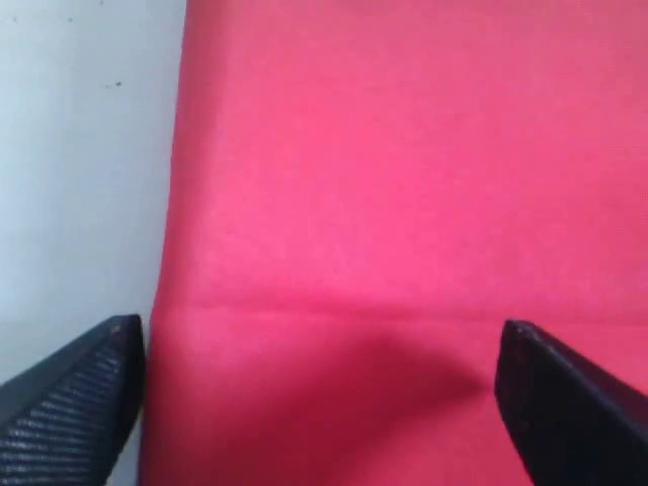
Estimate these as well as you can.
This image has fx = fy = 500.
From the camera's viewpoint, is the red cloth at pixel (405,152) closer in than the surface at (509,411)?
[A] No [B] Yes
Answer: [A] No
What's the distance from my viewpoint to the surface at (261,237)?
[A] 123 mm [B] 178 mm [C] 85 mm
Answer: [A] 123 mm
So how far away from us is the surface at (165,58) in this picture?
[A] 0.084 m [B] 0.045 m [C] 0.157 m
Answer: [C] 0.157 m
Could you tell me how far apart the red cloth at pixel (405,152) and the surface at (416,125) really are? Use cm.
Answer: 1.0 cm
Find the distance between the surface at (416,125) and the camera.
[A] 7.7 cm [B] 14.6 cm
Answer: [B] 14.6 cm
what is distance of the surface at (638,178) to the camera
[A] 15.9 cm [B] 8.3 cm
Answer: [A] 15.9 cm
